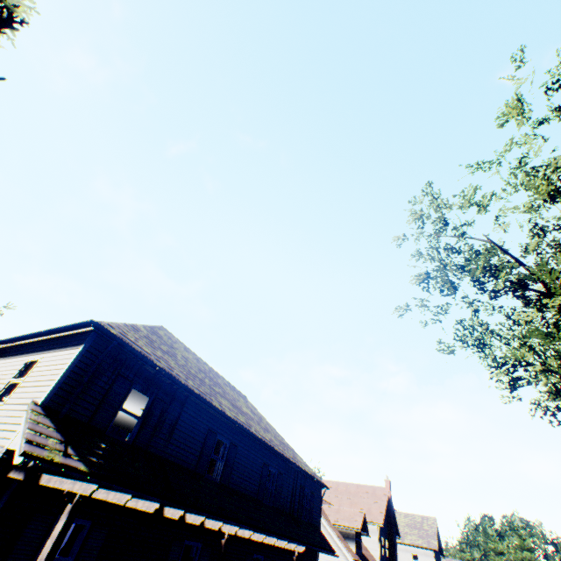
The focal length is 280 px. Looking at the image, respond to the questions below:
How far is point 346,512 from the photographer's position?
89.0ft

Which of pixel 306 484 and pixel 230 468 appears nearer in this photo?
pixel 230 468

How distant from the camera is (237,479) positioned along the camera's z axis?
13.2m

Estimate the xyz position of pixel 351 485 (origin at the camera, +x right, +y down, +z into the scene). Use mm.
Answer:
(9877, 28298, 38781)

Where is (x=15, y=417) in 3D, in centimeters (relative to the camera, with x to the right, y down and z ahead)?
(-698, 361, 739)

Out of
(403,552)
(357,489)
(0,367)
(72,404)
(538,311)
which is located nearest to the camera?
(72,404)

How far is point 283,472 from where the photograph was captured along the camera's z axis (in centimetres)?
1666

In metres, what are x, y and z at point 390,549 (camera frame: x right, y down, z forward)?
(12.88, 31.46, 32.84)

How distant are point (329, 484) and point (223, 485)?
35201mm

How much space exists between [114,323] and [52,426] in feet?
11.8

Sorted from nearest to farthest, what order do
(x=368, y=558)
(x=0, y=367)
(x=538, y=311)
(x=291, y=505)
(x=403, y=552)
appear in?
(x=0, y=367), (x=538, y=311), (x=291, y=505), (x=368, y=558), (x=403, y=552)

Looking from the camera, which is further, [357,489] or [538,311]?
[357,489]

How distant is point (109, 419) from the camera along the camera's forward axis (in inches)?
341

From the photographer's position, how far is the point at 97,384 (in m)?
8.59

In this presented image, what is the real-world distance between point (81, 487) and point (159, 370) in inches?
199

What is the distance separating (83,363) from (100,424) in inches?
75.3

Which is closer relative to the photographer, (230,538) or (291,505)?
(230,538)

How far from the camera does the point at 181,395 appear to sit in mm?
11227

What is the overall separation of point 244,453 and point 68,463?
29.7 ft

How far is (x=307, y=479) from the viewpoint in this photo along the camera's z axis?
62.4ft

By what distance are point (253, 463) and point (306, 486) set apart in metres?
6.88

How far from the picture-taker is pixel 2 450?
6.64 m

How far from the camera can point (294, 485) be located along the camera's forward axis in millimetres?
17406
